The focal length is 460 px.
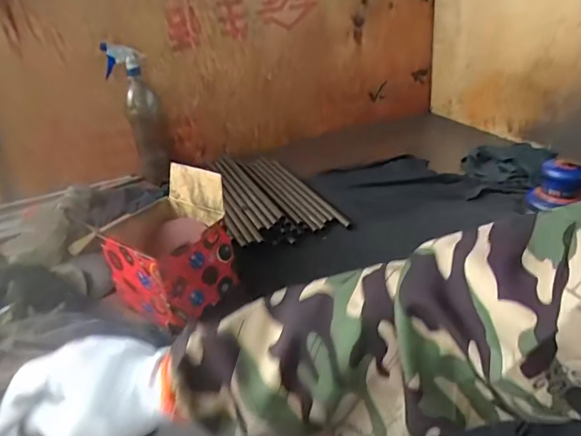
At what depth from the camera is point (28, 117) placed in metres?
0.961

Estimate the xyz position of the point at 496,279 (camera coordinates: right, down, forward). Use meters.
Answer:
(0.129, 0.039, 0.290)

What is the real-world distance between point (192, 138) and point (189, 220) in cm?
43.7

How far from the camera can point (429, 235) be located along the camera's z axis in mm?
843

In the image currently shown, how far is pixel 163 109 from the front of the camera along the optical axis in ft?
3.369

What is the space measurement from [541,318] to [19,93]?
1012 millimetres

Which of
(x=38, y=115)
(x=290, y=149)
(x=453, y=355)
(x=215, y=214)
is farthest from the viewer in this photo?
(x=290, y=149)

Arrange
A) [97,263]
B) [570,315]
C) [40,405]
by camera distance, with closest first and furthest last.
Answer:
[570,315] → [40,405] → [97,263]

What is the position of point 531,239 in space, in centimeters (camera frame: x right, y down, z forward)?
(15.6, 1.4, 29.9)

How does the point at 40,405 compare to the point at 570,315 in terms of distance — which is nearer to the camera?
the point at 570,315

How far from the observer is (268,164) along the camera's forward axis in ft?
3.296

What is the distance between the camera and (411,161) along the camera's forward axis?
1007 millimetres

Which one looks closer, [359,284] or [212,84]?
[359,284]

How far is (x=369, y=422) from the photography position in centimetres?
35.4

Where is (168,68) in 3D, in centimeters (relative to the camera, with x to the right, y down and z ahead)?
(-26.8, -32.7, 101.5)

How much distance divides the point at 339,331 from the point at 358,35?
91.2cm

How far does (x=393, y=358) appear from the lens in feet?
1.084

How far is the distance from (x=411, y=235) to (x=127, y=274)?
48.8 centimetres

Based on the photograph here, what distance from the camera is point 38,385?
1.165ft

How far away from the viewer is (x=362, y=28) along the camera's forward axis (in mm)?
1040

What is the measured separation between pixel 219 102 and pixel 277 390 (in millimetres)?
865

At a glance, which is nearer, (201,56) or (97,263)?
(97,263)

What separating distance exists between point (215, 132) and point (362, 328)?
88.2 centimetres
